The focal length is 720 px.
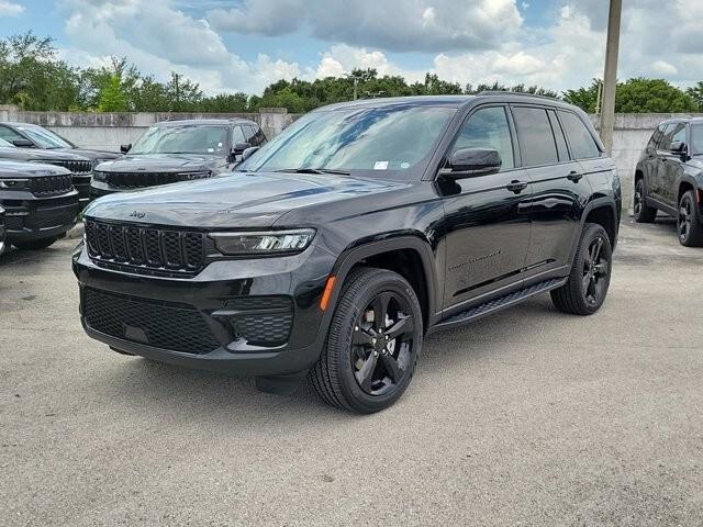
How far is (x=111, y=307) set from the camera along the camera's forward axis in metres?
3.89

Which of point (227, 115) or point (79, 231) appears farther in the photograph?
point (227, 115)

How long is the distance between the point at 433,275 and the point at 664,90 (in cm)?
7752

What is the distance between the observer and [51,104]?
36.2m

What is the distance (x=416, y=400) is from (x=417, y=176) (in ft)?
4.36

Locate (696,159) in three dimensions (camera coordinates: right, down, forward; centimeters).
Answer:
(476, -143, 995)

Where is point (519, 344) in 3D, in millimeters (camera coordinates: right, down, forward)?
(1242, 599, 5348)

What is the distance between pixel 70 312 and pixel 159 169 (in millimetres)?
3983

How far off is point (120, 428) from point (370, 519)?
5.19ft

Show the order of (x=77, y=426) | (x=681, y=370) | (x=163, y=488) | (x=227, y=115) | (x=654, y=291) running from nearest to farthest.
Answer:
(x=163, y=488) < (x=77, y=426) < (x=681, y=370) < (x=654, y=291) < (x=227, y=115)

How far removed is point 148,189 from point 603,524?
10.1 ft

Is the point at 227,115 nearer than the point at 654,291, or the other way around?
the point at 654,291

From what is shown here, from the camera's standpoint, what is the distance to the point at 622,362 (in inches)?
192

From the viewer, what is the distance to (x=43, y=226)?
27.3ft

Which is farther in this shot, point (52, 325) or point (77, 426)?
point (52, 325)

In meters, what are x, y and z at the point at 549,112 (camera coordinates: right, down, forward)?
(1.59, -1.21, 5.80)

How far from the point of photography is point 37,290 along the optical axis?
7.08m

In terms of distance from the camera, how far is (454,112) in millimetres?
4703

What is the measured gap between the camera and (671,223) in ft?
41.4

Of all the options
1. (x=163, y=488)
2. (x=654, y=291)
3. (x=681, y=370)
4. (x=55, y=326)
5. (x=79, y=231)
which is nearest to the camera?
(x=163, y=488)

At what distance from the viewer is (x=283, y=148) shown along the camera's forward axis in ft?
16.9

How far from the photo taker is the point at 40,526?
288 centimetres

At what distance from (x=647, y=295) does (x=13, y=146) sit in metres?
9.11
